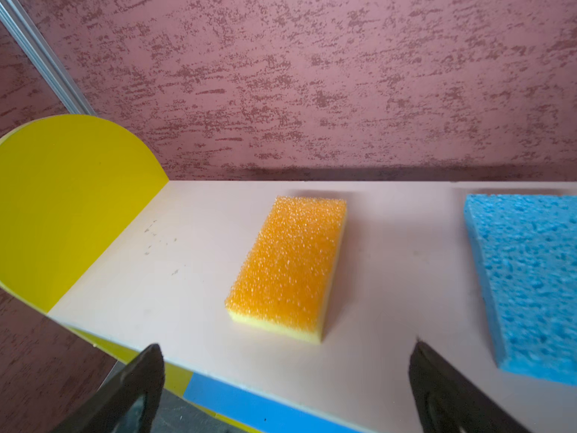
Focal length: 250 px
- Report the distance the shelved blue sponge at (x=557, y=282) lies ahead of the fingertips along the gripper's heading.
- It's 5.3 cm.
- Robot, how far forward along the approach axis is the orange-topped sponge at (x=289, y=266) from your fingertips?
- Roughly 9.4 cm ahead of the tips.
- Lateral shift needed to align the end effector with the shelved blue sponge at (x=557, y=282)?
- 15.7 cm to the right, roughly.
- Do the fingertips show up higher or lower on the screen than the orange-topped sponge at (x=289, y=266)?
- In the frame, the fingertips appear lower than the orange-topped sponge at (x=289, y=266).
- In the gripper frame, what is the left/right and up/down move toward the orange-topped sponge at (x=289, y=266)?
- The in-plane displacement from the gripper axis to the orange-topped sponge at (x=289, y=266) amounts to 0.4 cm to the right and 2.9 cm down.
